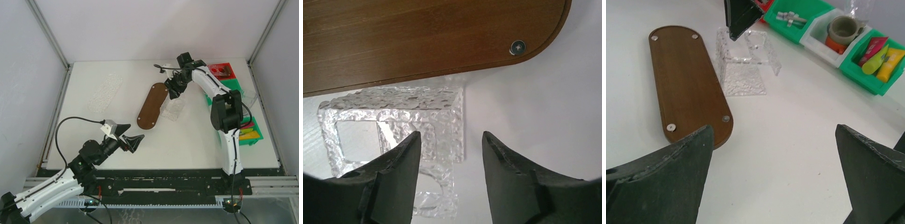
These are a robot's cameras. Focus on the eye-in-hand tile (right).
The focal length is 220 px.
How far forward is the green bin located at (863,78), measured from the fingertips along where the gripper points? That'd be 0.285 m.
Estimate the left/right move needed to align the gripper with the green bin located at (863,78). I'd say 0.205 m right.
